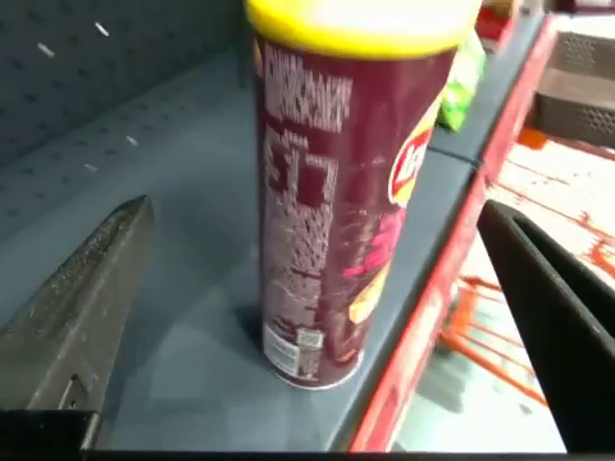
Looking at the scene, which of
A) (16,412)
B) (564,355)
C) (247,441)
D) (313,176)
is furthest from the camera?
(247,441)

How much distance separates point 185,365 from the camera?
0.24 m

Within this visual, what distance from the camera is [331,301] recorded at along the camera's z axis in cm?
17.9

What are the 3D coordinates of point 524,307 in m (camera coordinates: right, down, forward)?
(0.053, 0.019, 0.104)

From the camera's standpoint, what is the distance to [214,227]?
1.048ft

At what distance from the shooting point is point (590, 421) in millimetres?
82

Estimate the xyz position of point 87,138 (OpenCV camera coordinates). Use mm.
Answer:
(-188, -78, 346)

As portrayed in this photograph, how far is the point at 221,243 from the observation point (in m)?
0.31

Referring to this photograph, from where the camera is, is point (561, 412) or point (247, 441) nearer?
point (561, 412)

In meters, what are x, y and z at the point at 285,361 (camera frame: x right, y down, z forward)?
(-0.012, 0.071, 0.224)

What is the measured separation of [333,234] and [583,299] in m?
0.08

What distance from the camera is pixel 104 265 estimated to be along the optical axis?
89mm

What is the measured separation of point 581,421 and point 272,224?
0.359ft

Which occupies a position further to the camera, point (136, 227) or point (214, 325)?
point (214, 325)

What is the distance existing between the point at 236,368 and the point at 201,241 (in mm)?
105

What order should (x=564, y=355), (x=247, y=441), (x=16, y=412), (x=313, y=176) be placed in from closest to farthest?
(x=16, y=412) → (x=564, y=355) → (x=313, y=176) → (x=247, y=441)

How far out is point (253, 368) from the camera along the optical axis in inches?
9.67

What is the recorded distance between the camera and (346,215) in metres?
0.14

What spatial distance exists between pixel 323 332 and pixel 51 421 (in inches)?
5.70

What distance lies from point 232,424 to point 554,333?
0.18 meters

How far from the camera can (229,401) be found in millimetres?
230

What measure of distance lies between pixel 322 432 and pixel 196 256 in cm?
14.6
